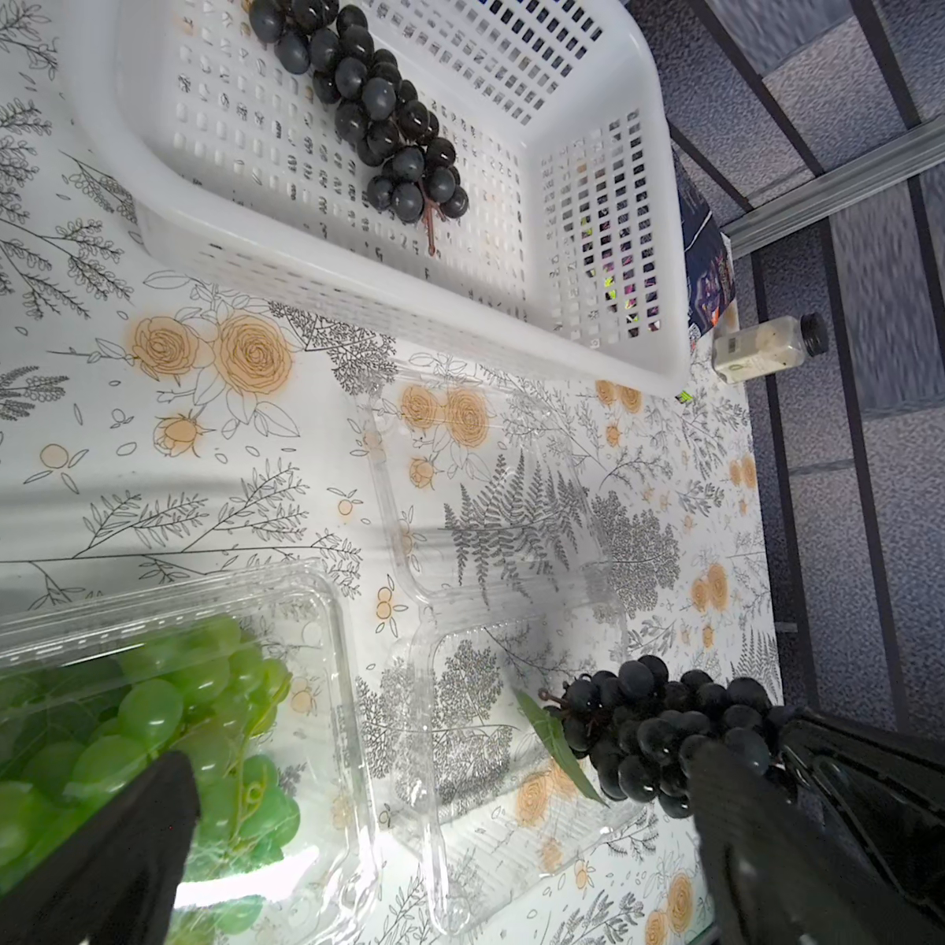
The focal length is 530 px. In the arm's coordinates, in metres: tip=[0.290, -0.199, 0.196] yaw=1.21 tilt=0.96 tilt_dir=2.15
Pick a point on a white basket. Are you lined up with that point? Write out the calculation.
White basket: at (210, 132)
Going straight down, the gripper lands at: (212, 696)
Error right in the image ≈ -0.012 m
Error up in the image ≈ 0.250 m
Image right, in the arm's axes = (cos(yaw), sin(yaw)) = (cos(1.21), sin(1.21)) = (0.353, 0.936)
Image up, in the arm's axes = (-sin(yaw), cos(yaw)) = (-0.936, 0.353)
Move = error right × image right + error up × image up = -0.012 × (0.353, 0.936) + 0.250 × (-0.936, 0.353) = (-0.238, 0.077) m
Goal = tip + move = (0.290, -0.199) + (-0.238, 0.077) = (0.052, -0.122) m
Distance to move = √((-0.238)² + 0.077²) = 0.250 m
Lined up (within 0.02 m)? 0.250 ≥ 0.02, so no
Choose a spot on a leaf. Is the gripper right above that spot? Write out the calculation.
Leaf: at (531, 706)
Going straight down, the gripper lands at: (212, 696)
Error right in the image ≈ 0.210 m
Error up in the image ≈ -0.028 m
Image right, in the arm's axes = (cos(yaw), sin(yaw)) = (cos(1.21), sin(1.21)) = (0.353, 0.936)
Image up, in the arm's axes = (-sin(yaw), cos(yaw)) = (-0.936, 0.353)
Move = error right × image right + error up × image up = 0.210 × (0.353, 0.936) + (-0.028) × (-0.936, 0.353) = (0.100, 0.187) m
Goal = tip + move = (0.290, -0.199) + (0.100, 0.187) = (0.390, -0.012) m
Distance to move = √(0.100² + 0.187²) = 0.212 m
Lined up (within 0.02 m)? 0.212 ≥ 0.02, so no
